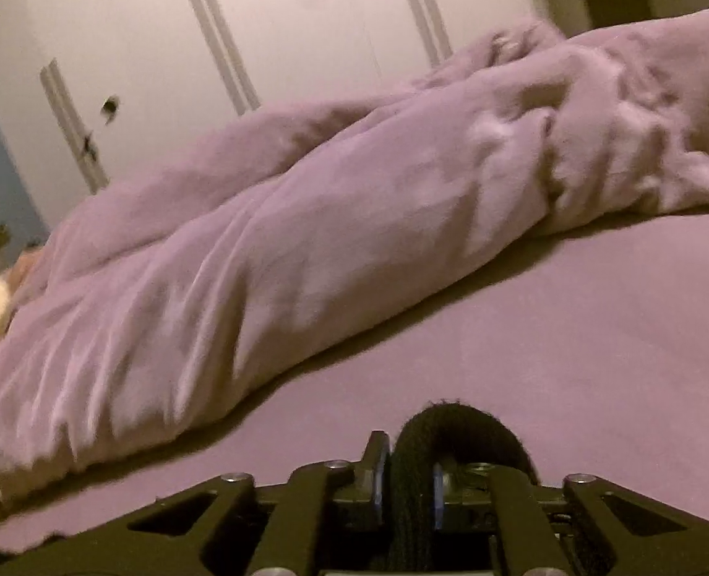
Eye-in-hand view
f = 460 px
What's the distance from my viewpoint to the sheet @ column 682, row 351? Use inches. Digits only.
8.6

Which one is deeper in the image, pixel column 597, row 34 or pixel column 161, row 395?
pixel column 597, row 34

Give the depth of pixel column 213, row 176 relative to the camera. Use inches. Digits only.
24.4

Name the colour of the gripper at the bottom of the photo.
Black

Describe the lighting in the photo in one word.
Dim

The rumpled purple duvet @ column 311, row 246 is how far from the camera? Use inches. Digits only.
13.4

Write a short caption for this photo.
Gripper facing a rumpled bed

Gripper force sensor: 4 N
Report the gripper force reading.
4 N

